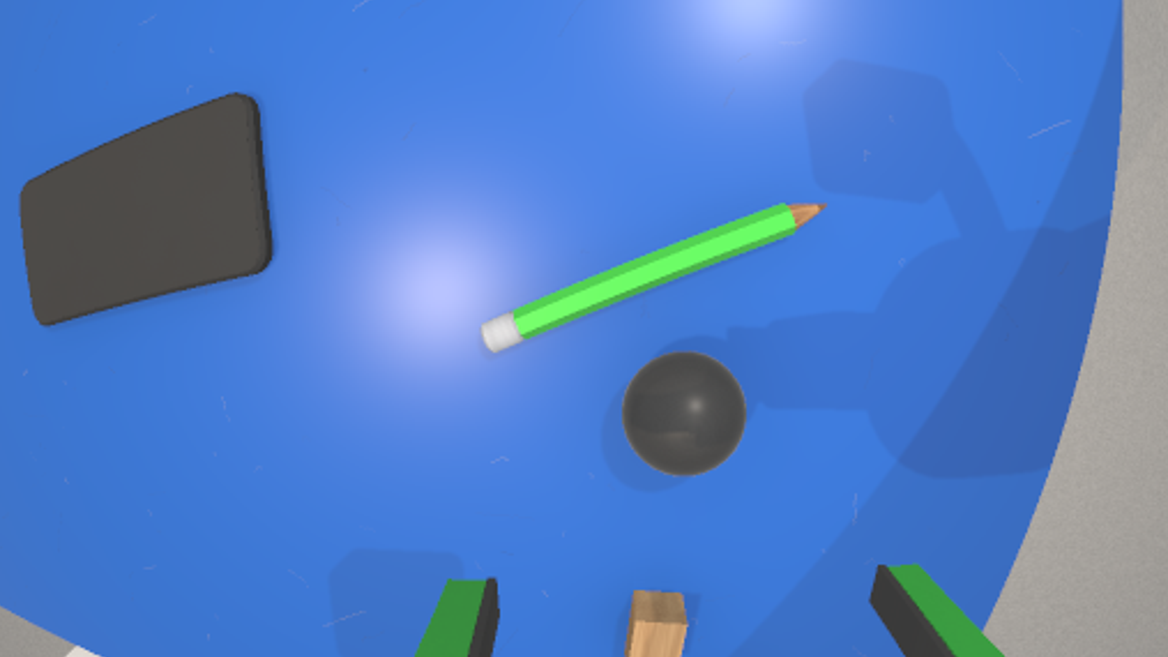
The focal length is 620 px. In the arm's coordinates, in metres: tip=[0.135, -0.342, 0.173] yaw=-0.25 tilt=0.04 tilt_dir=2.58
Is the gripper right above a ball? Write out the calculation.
Ball: pixel (685, 413)
Going straight down, the gripper lands at: (661, 438)
Offset right in the picture ≈ 0.006 m
Offset up in the picture ≈ 0.008 m
Picture right, in the arm's axes = (cos(yaw), sin(yaw)) = (cos(-0.25), sin(-0.25)) = (0.969, -0.247)
Picture up, in the arm's axes = (-sin(yaw), cos(yaw)) = (0.247, 0.969)
Move = offset right × picture right + offset up × picture up = 0.006 × (0.969, -0.247) + 0.008 × (0.247, 0.969) = (0.008, 0.006) m
Goal = tip + move = (0.135, -0.342) + (0.008, 0.006) = (0.143, -0.336) m
Distance to move = √(0.008² + 0.006²) = 0.010 m
Lined up (within 0.02 m)? 0.010 < 0.02, so yes
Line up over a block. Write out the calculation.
Block: pixel (655, 637)
Going straight down, the gripper lands at: (661, 438)
Offset right in the picture ≈ 0.003 m
Offset up in the picture ≈ -0.085 m
Picture right, in the arm's axes = (cos(yaw), sin(yaw)) = (cos(-0.25), sin(-0.25)) = (0.969, -0.247)
Picture up, in the arm's axes = (-sin(yaw), cos(yaw)) = (0.247, 0.969)
Move = offset right × picture right + offset up × picture up = 0.003 × (0.969, -0.247) + (-0.085) × (0.247, 0.969) = (-0.018, -0.083) m
Goal = tip + move = (0.135, -0.342) + (-0.018, -0.083) = (0.117, -0.425) m
Distance to move = √((-0.018)² + (-0.083)²) = 0.085 m
Lined up to begin with (within 0.02 m)? 0.085 ≥ 0.02, so no
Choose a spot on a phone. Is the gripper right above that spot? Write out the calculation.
Phone: pixel (150, 213)
Going straight down, the gripper lands at: (661, 438)
Offset right in the picture ≈ -0.192 m
Offset up in the picture ≈ 0.080 m
Picture right, in the arm's axes = (cos(yaw), sin(yaw)) = (cos(-0.25), sin(-0.25)) = (0.969, -0.247)
Picture up, in the arm's axes = (-sin(yaw), cos(yaw)) = (0.247, 0.969)
Move = offset right × picture right + offset up × picture up = -0.192 × (0.969, -0.247) + 0.080 × (0.247, 0.969) = (-0.166, 0.125) m
Goal = tip + move = (0.135, -0.342) + (-0.166, 0.125) = (-0.031, -0.217) m
Distance to move = √((-0.166)² + 0.125²) = 0.208 m
Lined up (within 0.02 m)? 0.208 ≥ 0.02, so no
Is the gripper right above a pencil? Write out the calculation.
Pencil: pixel (646, 273)
Going straight down, the gripper lands at: (661, 438)
Offset right in the picture ≈ -0.003 m
Offset up in the picture ≈ 0.046 m
Picture right, in the arm's axes = (cos(yaw), sin(yaw)) = (cos(-0.25), sin(-0.25)) = (0.969, -0.247)
Picture up, in the arm's axes = (-sin(yaw), cos(yaw)) = (0.247, 0.969)
Move = offset right × picture right + offset up × picture up = -0.003 × (0.969, -0.247) + 0.046 × (0.247, 0.969) = (0.008, 0.045) m
Goal = tip + move = (0.135, -0.342) + (0.008, 0.045) = (0.143, -0.297) m
Distance to move = √(0.008² + 0.045²) = 0.046 m
Lined up (within 0.02 m)? 0.046 ≥ 0.02, so no
